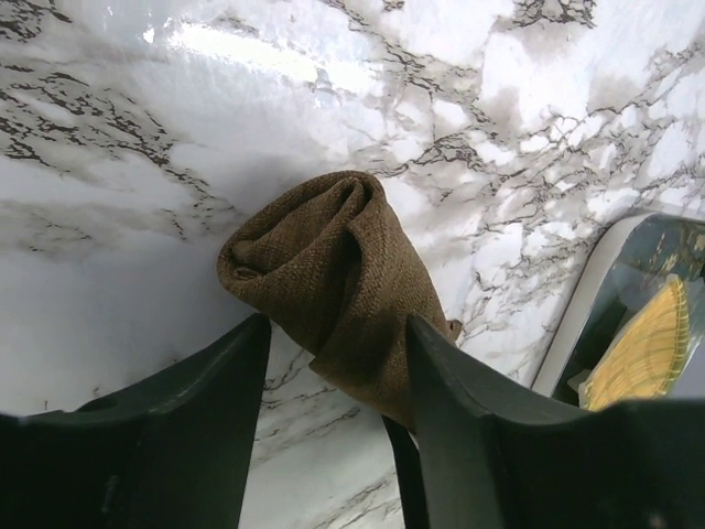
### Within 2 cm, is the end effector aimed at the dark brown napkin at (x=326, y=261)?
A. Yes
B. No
B

